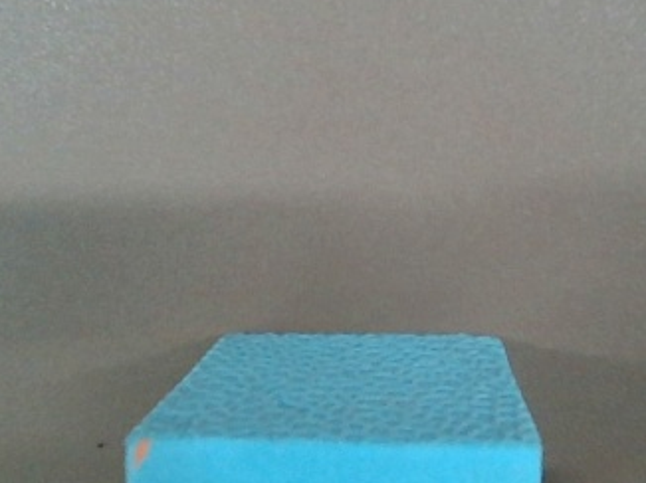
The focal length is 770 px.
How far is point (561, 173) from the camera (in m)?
0.153
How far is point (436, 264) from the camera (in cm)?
15.7
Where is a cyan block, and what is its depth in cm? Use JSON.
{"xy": [345, 454], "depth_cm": 10.7}
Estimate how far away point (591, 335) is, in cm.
15.8
